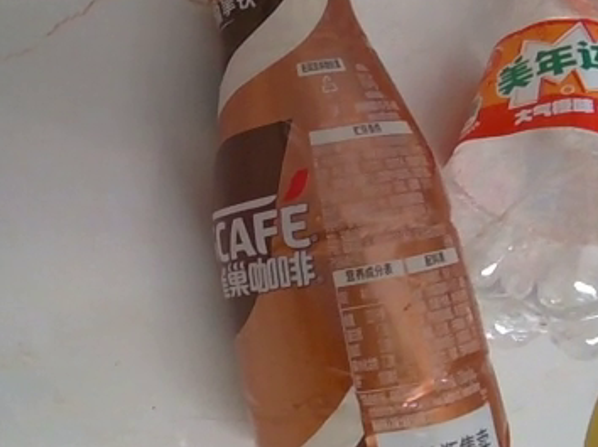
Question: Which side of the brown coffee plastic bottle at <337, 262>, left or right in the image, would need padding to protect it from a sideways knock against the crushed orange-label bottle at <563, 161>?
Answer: Right

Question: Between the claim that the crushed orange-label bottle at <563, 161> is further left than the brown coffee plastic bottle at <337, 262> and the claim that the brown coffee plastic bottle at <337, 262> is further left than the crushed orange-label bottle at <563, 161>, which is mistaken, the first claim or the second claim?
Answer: The first claim

